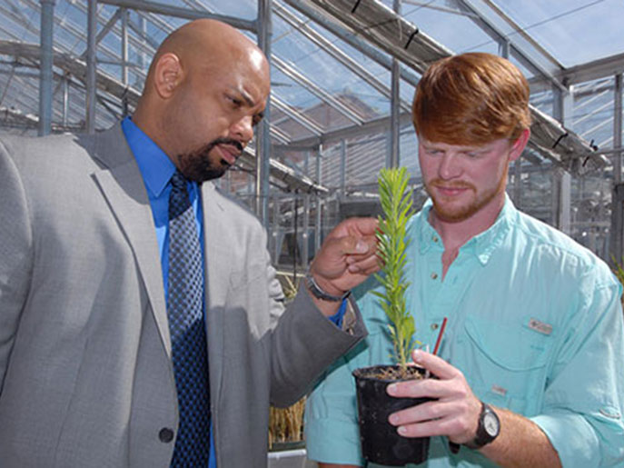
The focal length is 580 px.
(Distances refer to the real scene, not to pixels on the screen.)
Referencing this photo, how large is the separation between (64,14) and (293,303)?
5.93 metres

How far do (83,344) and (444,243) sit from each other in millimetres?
729

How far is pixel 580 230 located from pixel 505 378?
711cm

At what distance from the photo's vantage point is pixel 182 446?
1.13 m

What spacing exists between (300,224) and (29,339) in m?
6.35

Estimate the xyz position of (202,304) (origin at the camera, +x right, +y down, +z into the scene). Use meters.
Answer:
(-0.23, 0.15, 1.22)

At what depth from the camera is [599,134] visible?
24.7 ft

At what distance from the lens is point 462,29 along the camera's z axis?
23.1ft

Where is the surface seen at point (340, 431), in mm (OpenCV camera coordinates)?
(56, 394, 1161)

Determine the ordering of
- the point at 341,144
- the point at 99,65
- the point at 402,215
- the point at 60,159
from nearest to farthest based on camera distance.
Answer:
the point at 402,215, the point at 60,159, the point at 99,65, the point at 341,144

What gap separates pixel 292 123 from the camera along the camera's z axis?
8.84m

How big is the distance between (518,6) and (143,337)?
6881 mm

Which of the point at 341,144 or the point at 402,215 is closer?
the point at 402,215

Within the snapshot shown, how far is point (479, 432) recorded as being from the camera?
0.81m

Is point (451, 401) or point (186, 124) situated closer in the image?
point (451, 401)

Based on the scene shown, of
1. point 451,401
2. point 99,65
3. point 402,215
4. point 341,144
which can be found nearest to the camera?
point 451,401

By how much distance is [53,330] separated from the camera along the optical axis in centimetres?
102

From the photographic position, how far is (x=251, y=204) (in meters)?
6.27

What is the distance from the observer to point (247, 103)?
4.04 ft

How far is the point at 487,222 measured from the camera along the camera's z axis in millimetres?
1199

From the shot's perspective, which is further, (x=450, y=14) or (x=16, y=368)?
(x=450, y=14)

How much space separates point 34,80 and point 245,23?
2116 millimetres

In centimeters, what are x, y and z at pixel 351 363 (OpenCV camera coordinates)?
(9, 28, 124)
